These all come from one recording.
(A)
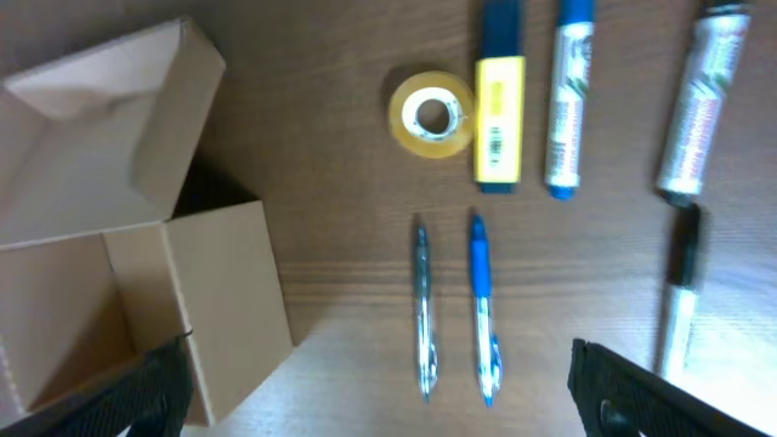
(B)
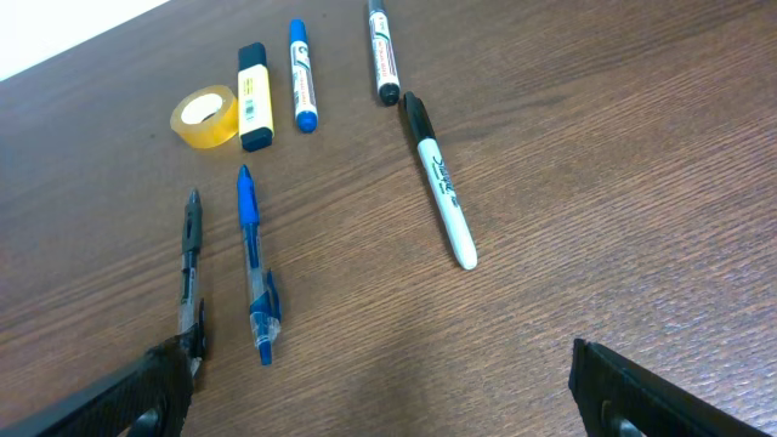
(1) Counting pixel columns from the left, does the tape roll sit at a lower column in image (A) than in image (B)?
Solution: no
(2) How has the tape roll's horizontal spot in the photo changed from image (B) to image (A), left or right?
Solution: right
